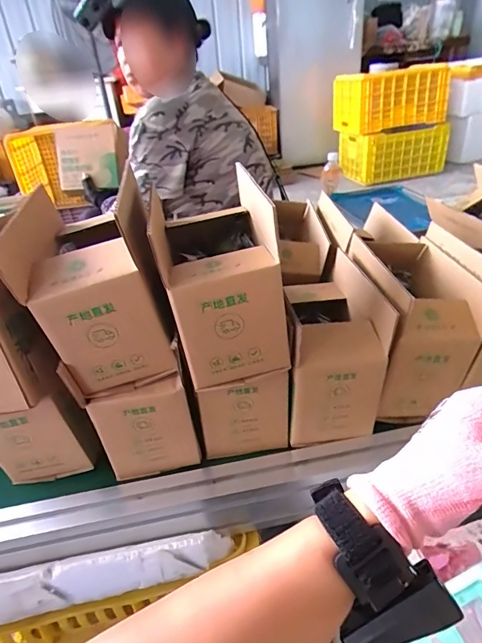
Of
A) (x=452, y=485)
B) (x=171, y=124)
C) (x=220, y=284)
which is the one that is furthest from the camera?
(x=171, y=124)

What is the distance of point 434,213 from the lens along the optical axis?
74.1 centimetres

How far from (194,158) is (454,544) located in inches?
35.95

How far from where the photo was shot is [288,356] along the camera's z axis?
427 millimetres

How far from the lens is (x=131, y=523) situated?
0.46 metres

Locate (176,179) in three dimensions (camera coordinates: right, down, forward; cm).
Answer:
(-15.5, -34.1, 100.5)

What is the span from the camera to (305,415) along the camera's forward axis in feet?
1.58

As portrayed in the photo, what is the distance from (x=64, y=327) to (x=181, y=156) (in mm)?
734

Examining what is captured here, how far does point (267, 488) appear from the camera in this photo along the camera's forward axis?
0.46 metres

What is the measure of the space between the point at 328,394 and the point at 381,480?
0.698 ft

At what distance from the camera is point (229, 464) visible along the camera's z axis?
49.4 cm

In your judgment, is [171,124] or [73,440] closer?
[73,440]

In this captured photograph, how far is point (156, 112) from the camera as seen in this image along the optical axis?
1000 millimetres

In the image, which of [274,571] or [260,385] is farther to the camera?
[260,385]

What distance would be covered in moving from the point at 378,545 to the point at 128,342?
0.896 ft

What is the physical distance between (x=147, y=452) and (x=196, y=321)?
7.42 inches

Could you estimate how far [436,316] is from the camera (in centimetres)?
46.4

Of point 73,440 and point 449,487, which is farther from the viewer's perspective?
point 73,440

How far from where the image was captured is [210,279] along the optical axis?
0.36 m

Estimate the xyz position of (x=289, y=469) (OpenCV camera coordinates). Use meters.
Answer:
(0.055, 0.170, 0.481)

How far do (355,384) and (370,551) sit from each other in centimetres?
24.1

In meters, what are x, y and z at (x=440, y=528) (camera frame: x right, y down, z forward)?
(0.109, 0.113, 0.228)

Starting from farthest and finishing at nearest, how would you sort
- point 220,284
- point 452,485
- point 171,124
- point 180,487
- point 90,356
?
point 171,124 > point 180,487 > point 90,356 > point 220,284 > point 452,485
